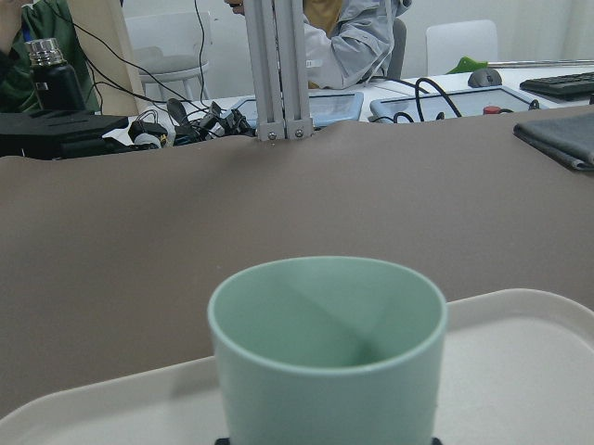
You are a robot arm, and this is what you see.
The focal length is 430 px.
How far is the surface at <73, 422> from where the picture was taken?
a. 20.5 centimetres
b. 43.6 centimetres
a

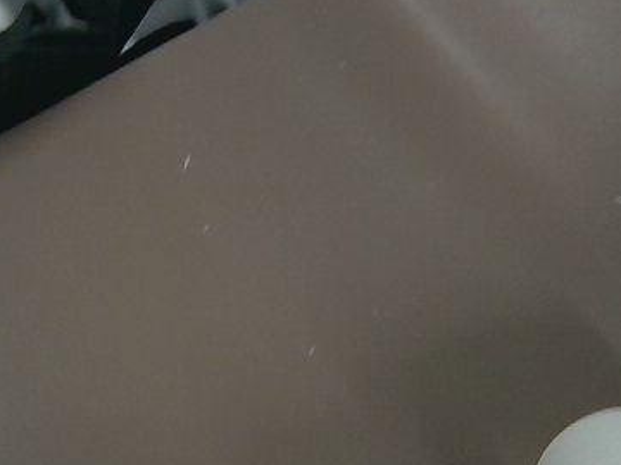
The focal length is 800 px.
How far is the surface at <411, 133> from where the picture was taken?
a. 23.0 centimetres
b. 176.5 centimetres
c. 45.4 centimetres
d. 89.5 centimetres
c

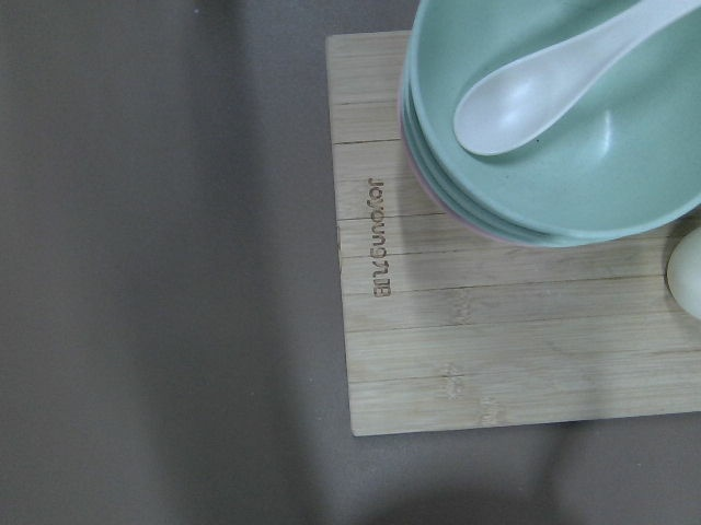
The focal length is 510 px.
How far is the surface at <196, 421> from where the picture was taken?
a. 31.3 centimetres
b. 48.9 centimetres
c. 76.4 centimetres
a

